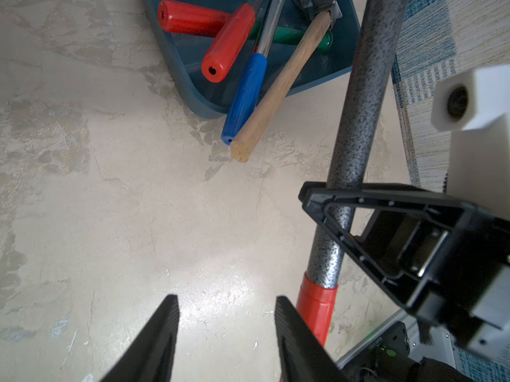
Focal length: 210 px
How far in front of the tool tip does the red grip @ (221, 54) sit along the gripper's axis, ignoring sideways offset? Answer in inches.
around 6.7 in
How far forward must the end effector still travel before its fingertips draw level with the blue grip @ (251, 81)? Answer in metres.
around 0.218 m
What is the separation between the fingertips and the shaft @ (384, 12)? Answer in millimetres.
around 183 mm
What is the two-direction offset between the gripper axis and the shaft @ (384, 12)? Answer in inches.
right 3.8 in and up 4.7 in
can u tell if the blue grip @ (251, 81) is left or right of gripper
right
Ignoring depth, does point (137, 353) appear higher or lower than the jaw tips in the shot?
lower
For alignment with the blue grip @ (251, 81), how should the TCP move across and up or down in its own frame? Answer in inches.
right 1.0 in and up 3.0 in
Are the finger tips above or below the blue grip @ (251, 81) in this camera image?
below
